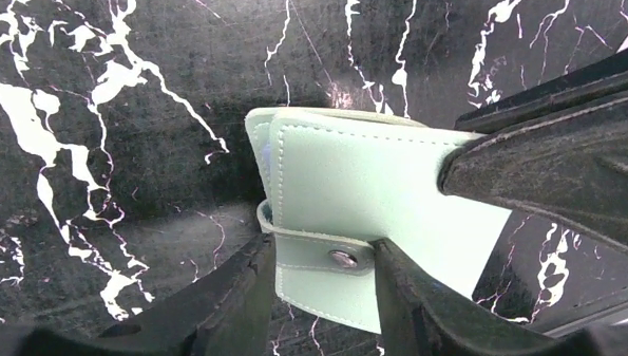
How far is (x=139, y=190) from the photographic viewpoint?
0.588 ft

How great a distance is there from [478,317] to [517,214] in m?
0.193

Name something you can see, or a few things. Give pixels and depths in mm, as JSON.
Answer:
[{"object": "sage-green card holder", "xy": [365, 173], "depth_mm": 124}]

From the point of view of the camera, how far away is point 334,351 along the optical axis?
24.5 cm

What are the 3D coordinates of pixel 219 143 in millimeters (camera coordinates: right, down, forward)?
(-37, -14, 182)

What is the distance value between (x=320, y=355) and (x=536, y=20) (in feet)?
0.654

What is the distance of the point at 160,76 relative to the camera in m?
0.166

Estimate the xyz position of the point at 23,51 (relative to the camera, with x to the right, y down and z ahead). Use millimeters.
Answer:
(-93, -41, 150)

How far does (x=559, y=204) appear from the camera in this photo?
4.35 inches

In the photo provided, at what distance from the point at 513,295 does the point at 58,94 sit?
0.868ft

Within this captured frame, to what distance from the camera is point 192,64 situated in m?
0.168

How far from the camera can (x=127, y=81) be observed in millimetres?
163

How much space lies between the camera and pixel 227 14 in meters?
0.166

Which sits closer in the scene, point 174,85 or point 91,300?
point 174,85

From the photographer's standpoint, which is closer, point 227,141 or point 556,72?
point 227,141

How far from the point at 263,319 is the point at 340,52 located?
11.1 cm

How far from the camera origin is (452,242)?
14.1 cm

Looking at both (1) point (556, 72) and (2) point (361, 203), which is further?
(1) point (556, 72)
